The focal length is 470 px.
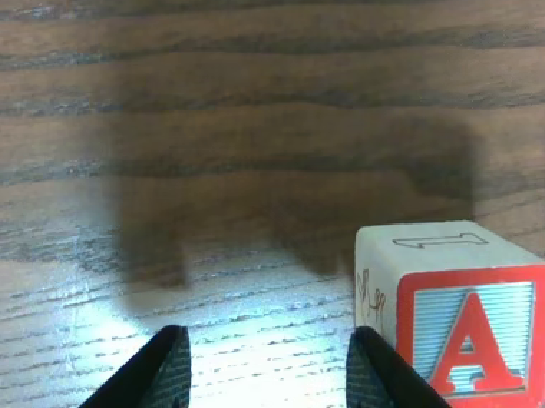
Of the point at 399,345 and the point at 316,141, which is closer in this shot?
the point at 399,345

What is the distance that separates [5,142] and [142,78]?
34 millimetres

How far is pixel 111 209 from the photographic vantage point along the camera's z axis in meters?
0.106

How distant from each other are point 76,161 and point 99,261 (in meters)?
0.024

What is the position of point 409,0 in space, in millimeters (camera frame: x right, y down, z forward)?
(30, -45, 101)

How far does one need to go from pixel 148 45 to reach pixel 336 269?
0.067 metres

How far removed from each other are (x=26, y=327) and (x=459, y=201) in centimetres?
10.8

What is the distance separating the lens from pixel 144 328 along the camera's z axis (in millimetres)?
113

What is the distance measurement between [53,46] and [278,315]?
0.080 m

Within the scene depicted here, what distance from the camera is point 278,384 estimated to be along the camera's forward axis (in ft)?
0.392

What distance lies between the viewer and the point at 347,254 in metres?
0.113

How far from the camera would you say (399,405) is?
0.064 meters

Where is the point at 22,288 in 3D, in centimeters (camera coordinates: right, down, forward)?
(-5.9, 2.0, 10.9)

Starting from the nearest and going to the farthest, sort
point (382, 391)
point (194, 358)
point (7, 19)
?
point (382, 391), point (7, 19), point (194, 358)

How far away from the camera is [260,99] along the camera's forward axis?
0.339 feet

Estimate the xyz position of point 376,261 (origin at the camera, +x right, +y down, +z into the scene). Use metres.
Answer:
(0.021, 0.012, 0.096)

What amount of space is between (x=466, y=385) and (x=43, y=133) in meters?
0.100

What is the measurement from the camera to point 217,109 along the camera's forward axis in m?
0.103

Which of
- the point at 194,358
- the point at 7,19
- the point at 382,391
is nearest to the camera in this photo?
the point at 382,391

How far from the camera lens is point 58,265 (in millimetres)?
108

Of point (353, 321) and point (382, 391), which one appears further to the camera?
point (353, 321)

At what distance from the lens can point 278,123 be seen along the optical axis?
0.105 metres
